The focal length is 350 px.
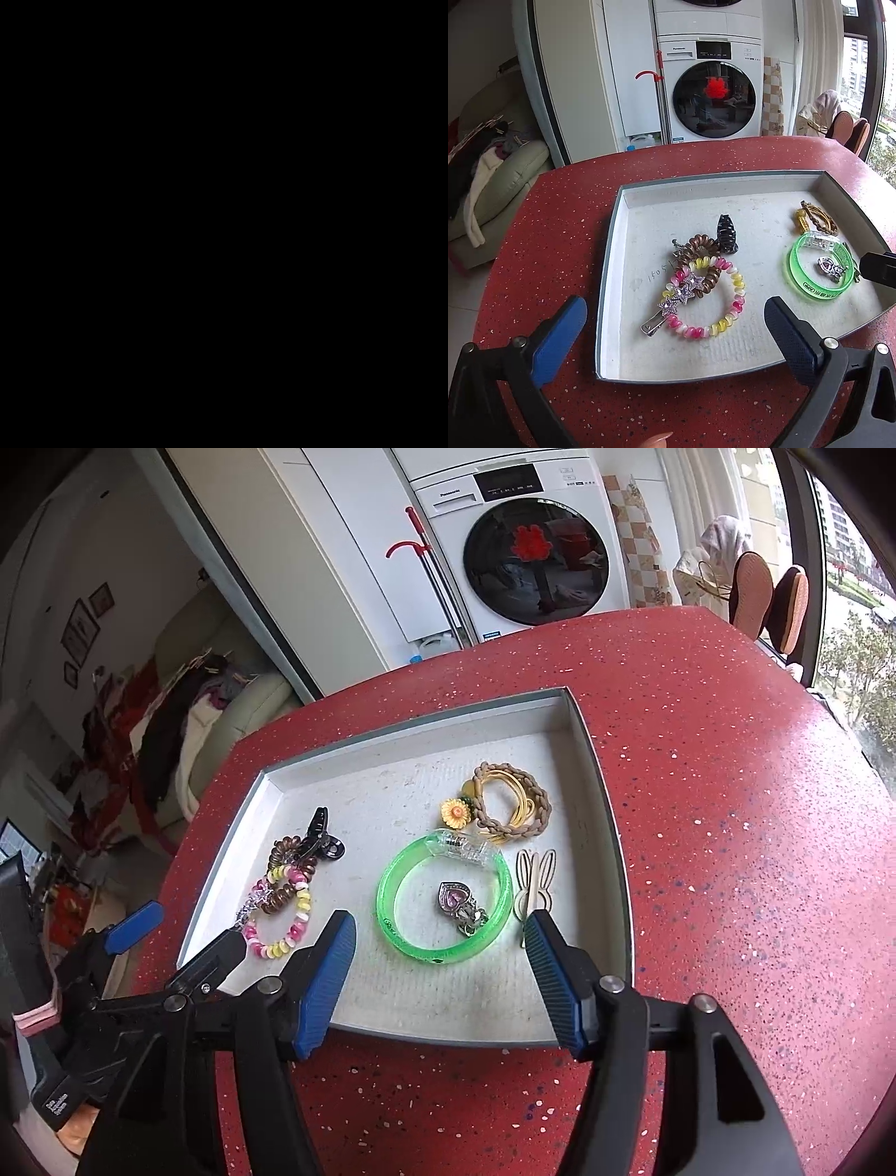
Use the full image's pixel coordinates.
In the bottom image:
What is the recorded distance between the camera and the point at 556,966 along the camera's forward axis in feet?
0.278

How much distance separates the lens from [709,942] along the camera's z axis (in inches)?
4.74

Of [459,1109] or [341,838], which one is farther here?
[341,838]

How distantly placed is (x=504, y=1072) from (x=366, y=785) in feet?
0.750

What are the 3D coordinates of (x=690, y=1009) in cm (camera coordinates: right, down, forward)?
(6.3, 4.5, 6.0)

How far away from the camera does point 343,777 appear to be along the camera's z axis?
0.988 ft

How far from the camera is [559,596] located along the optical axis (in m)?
0.935

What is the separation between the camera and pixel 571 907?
6.29 inches

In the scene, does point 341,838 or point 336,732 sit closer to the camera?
point 341,838

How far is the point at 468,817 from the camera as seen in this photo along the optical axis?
8.16 inches

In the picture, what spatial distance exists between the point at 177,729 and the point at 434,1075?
1.279m

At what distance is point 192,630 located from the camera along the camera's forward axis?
1070 millimetres

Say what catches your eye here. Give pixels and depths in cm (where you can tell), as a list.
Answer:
- sunflower charm (455,813): 20.5 cm
- pale rabbit-ear clip (535,886): 17.1 cm
- heart pendant (456,902): 17.9 cm
- braided tie (516,806)
- red worktop (728,784): 15.9 cm
- green bangle (391,890)

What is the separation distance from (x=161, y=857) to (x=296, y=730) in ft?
4.208

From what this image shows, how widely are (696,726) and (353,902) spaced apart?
273 millimetres

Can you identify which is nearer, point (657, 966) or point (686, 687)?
point (657, 966)

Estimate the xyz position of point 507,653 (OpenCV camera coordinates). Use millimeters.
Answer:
(77, -196, 342)

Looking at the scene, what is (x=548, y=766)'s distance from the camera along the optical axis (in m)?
0.219
